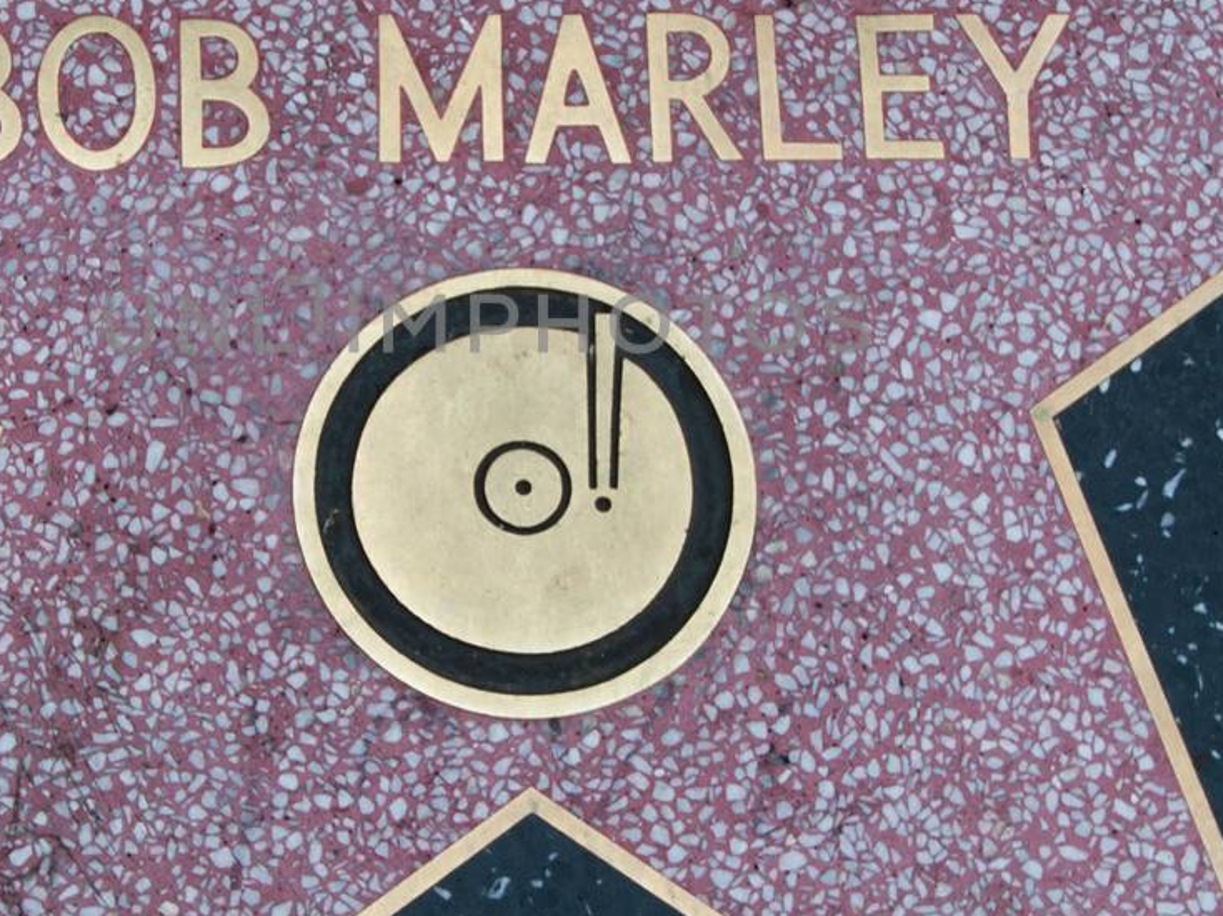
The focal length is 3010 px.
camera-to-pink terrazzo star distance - 947 mm.
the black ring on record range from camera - 929 mm.
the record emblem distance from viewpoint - 935 mm.
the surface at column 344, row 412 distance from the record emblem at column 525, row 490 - 62 mm.
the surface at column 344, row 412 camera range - 942 mm.
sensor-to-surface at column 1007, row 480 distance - 945 mm.
